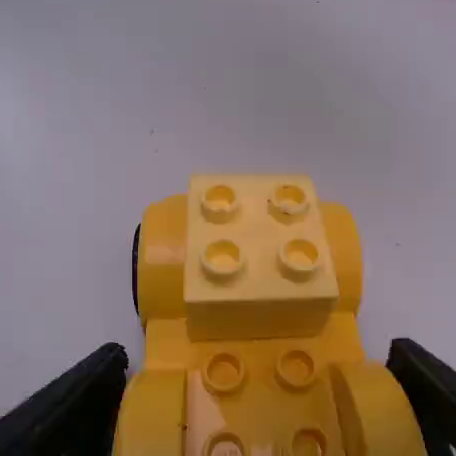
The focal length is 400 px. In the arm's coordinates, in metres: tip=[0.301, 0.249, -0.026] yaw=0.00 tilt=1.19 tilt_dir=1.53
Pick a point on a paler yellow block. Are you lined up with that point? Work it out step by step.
Paler yellow block: pixel (261, 243)
Spot straight below the gripper: (259, 363)
Gap right in the picture ≈ -0.002 m
Gap up in the picture ≈ 0.017 m
Picture right, in the arm's axes = (cos(yaw), sin(yaw)) = (cos(0.00), sin(0.00)) = (1.000, 0.000)
Picture up, in the arm's axes = (-sin(yaw), cos(yaw)) = (0.000, 1.000)
Move = gap right × picture right + gap up × picture up = -0.002 × (1.000, 0.000) + 0.017 × (0.000, 1.000) = (-0.002, 0.017) m
New position = tip + move = (0.301, 0.249) + (-0.002, 0.017) = (0.299, 0.266) m
Distance to move = √((-0.002)² + 0.017²) = 0.017 m
Lined up (within 0.02 m)? 0.017 < 0.02, so yes
